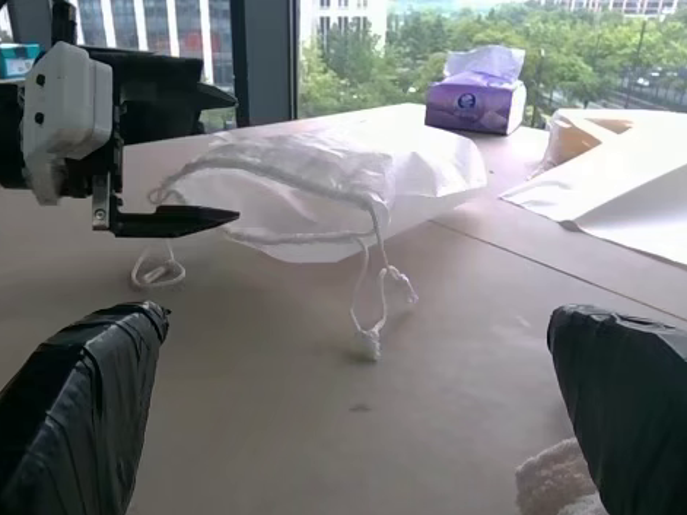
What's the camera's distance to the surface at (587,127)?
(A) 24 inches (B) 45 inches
A
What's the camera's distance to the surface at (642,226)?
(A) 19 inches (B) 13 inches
A
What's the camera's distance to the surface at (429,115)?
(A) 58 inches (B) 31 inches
B
